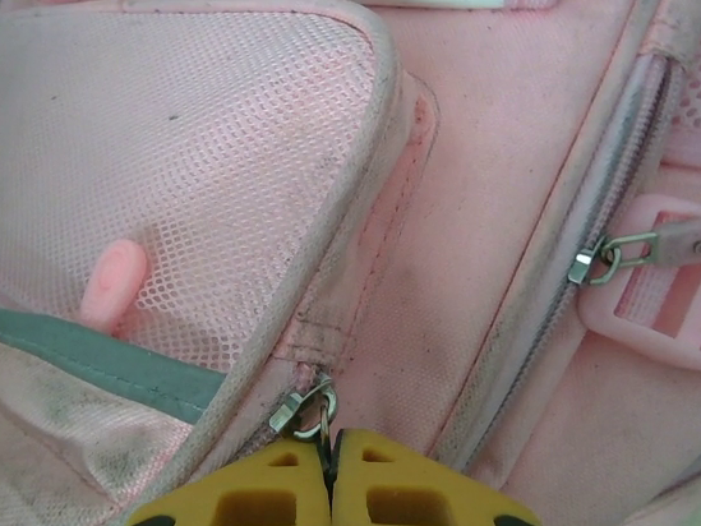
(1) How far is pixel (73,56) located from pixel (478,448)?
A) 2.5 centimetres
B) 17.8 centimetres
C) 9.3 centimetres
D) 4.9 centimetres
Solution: B
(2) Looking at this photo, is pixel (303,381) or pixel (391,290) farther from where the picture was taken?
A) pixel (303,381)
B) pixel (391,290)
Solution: B
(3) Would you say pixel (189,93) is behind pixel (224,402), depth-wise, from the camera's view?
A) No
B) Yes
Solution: B
